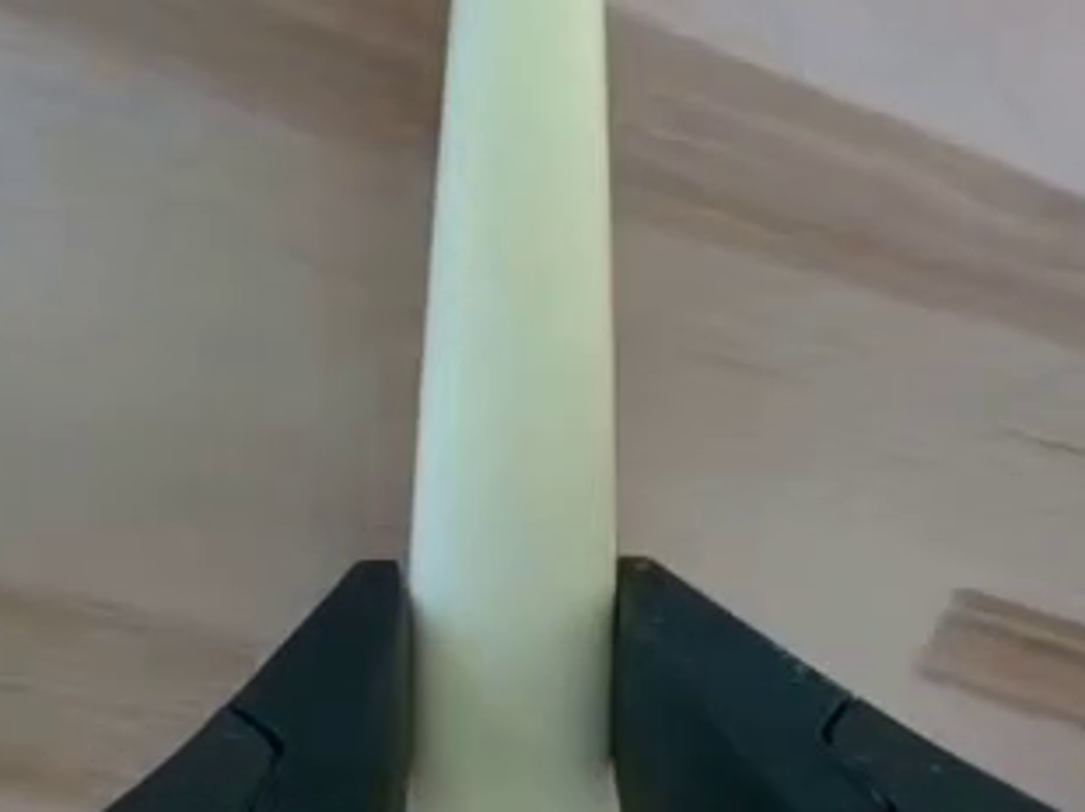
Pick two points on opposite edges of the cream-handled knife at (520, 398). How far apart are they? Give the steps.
Physical size ≈ 1.6 cm
Edge pixels: (421, 398), (614, 398)
Apparent size = 614 − 421 = 193 px
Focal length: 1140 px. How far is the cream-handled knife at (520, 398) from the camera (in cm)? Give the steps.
Distance = focal length × physical size / apparent size = 1140 × 1.6 / 193 = 9.5 cm
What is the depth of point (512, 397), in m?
0.09
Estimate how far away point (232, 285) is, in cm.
11.0
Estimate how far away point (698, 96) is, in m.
0.11
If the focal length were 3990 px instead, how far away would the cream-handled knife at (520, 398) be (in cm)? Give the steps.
Distance = focal length × physical size / apparent size = 3990 × 1.6 / 193 = 33.1 cm
